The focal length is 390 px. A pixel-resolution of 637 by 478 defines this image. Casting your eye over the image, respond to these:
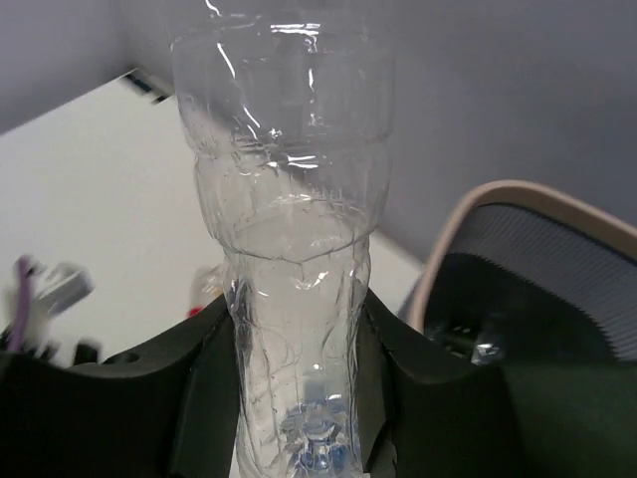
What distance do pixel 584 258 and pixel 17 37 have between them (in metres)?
0.91

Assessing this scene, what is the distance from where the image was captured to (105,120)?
0.73m

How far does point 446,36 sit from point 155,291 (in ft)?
1.65

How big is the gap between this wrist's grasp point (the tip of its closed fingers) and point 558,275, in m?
0.37

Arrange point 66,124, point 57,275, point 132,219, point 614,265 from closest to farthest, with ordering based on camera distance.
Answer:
point 57,275, point 614,265, point 132,219, point 66,124

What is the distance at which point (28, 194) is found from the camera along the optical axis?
24.64 inches

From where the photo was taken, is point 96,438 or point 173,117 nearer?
point 96,438

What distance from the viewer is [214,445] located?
0.09 meters

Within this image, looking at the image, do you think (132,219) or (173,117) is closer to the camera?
(132,219)

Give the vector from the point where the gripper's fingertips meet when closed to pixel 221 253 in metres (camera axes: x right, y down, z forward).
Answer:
(-0.148, -0.003, 0.470)

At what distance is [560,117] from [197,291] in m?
0.51

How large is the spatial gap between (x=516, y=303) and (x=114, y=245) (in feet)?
1.87

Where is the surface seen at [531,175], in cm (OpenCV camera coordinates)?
(25.4, -8.2, 46.0)

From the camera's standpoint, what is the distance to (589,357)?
16.62 inches

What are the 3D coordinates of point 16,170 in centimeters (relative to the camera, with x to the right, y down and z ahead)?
(-50.8, -12.5, 64.7)

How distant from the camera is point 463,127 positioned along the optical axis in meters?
0.47

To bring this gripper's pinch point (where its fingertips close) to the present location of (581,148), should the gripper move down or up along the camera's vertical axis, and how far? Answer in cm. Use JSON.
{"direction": "up", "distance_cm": 11.8}

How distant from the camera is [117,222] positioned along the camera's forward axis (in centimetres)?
62.1

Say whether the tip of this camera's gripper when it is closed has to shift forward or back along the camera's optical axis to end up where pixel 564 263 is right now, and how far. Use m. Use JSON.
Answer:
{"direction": "forward", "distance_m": 0.248}

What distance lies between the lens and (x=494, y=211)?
37.9cm

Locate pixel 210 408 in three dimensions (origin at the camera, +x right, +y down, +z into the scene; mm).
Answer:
(-24, 36, 86)

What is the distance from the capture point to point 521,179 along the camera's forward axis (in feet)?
1.55

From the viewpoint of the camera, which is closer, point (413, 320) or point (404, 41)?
point (413, 320)

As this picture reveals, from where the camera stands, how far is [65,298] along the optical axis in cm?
34.7

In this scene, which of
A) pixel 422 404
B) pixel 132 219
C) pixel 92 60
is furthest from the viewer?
pixel 92 60

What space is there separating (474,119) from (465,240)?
0.502ft

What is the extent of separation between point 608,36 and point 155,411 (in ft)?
1.46
